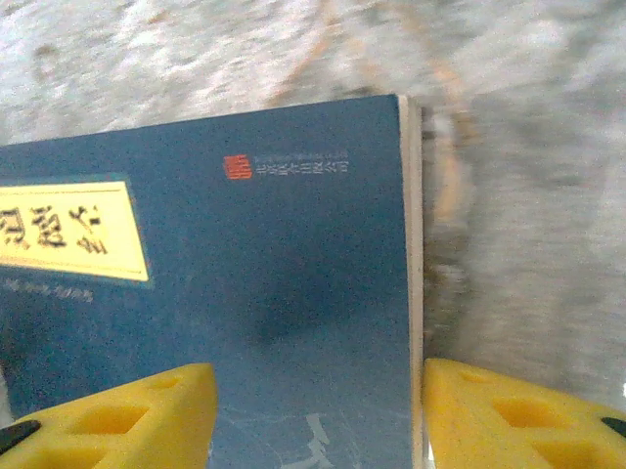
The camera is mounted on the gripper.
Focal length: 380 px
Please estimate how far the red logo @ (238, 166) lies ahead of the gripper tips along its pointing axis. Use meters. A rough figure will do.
0.02
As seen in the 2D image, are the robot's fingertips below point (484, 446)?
no
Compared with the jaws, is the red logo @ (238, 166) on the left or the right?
left
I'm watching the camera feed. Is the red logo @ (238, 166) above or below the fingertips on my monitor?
above
